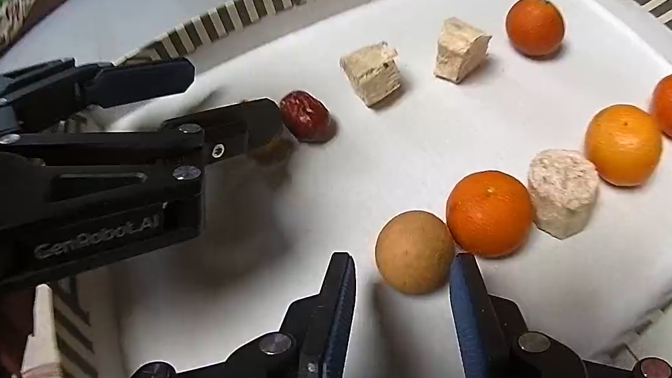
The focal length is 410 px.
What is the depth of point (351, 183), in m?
0.168
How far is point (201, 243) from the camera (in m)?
0.157
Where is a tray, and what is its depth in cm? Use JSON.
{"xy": [200, 297], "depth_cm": 14.3}
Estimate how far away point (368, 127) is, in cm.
18.4
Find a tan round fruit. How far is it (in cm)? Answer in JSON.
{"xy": [416, 247], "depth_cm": 12.5}
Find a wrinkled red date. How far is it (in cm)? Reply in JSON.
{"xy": [306, 116], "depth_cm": 17.2}
